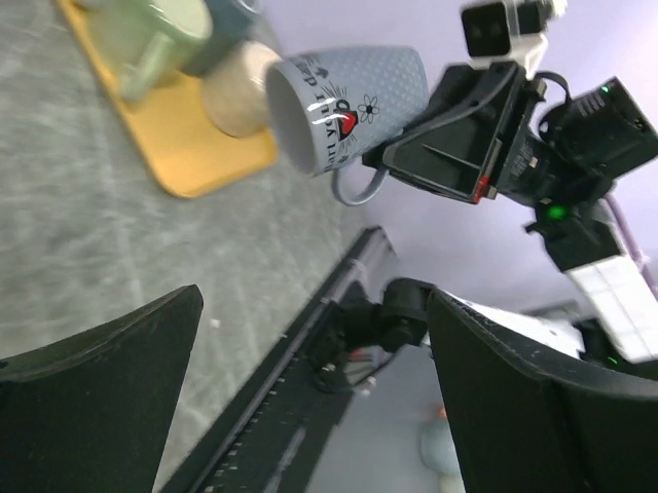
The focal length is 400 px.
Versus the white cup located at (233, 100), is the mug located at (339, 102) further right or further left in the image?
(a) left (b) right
(b) right

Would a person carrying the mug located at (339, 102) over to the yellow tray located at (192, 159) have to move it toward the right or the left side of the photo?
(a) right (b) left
(b) left

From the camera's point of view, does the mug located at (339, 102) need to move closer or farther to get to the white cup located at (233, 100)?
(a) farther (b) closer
(a) farther

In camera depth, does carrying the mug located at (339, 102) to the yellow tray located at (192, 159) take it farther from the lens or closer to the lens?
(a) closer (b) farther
(b) farther

